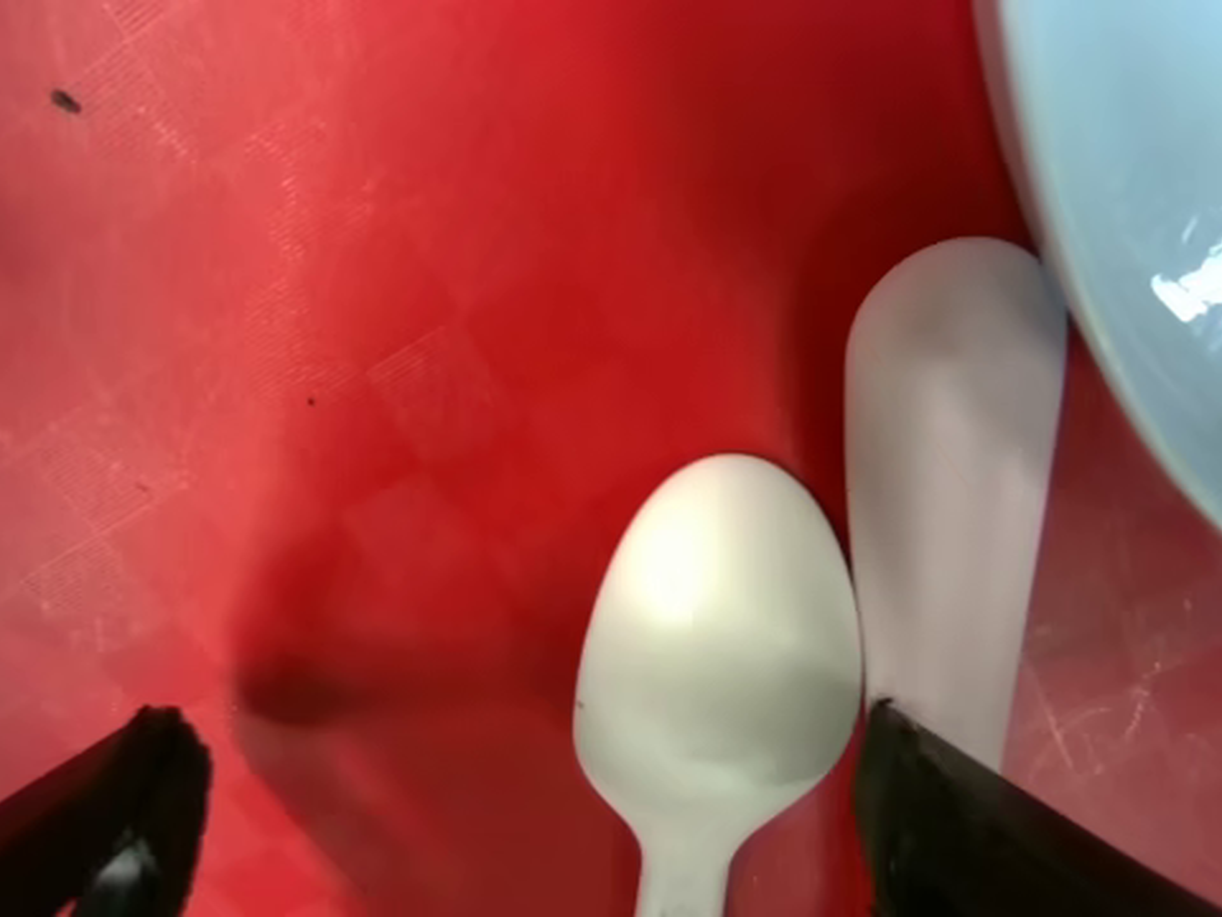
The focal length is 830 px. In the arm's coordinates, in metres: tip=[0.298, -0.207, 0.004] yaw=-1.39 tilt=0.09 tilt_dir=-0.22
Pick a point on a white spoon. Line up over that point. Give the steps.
White spoon: pixel (719, 691)
Spot straight below the gripper: (522, 690)
Offset right in the picture ≈ 0.025 m
Offset up in the picture ≈ 0.002 m
Picture right, in the arm's axes = (cos(yaw), sin(yaw)) = (cos(-1.39), sin(-1.39)) = (0.180, -0.984)
Picture up, in the arm's axes = (-sin(yaw), cos(yaw)) = (0.984, 0.180)
Move = offset right × picture right + offset up × picture up = 0.025 × (0.180, -0.984) + 0.002 × (0.984, 0.180) = (0.006, -0.024) m
Goal = tip + move = (0.298, -0.207) + (0.006, -0.024) = (0.304, -0.231) m
Distance to move = √(0.006² + (-0.024)²) = 0.025 m
Lined up to begin with (within 0.02 m)? 0.025 ≥ 0.02, so no
